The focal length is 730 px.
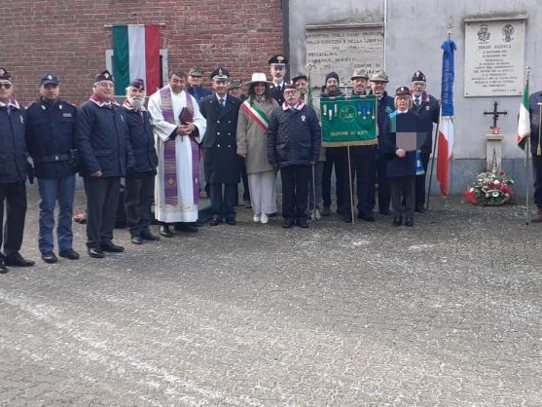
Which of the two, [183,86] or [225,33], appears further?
[225,33]

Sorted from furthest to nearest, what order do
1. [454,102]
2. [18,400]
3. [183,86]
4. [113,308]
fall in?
[454,102], [183,86], [113,308], [18,400]

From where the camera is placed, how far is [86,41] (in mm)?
13202

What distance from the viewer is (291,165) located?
941 centimetres

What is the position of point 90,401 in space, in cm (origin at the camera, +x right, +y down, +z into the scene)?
(-105, 116, 436)

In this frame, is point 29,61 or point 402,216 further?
point 29,61

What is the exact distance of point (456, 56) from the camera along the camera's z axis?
1170 centimetres

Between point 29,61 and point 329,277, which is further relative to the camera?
point 29,61

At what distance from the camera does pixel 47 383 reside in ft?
15.3

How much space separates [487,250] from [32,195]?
868cm

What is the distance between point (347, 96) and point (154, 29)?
472cm

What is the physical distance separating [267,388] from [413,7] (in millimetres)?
8839

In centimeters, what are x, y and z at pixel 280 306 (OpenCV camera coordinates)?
(8, 86, 614)

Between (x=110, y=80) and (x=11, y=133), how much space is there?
50.7 inches

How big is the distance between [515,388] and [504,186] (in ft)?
22.7

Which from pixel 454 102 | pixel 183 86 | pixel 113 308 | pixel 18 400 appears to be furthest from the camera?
pixel 454 102

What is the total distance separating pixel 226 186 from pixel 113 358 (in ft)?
16.8

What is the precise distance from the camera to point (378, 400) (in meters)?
4.22

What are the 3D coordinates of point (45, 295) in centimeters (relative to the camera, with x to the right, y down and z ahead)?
(-200, 82, 668)

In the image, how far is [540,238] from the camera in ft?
27.9

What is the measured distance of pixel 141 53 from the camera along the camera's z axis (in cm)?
1295

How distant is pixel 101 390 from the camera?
177 inches

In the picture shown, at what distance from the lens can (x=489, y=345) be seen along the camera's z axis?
5.08m
